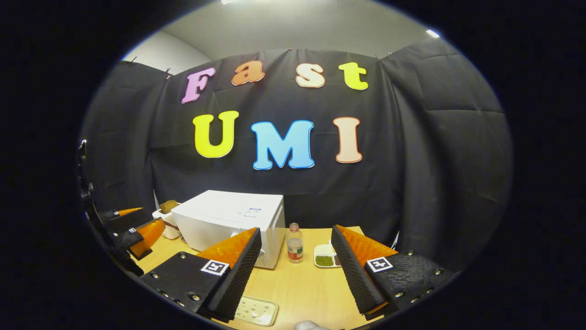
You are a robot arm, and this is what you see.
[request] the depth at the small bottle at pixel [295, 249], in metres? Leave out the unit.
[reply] 0.436
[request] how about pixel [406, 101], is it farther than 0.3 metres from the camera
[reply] yes
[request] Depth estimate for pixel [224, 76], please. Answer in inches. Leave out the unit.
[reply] 28.6
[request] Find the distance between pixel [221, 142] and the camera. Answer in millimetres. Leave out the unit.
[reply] 788
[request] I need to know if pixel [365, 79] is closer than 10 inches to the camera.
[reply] no
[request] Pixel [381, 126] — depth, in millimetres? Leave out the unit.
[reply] 757
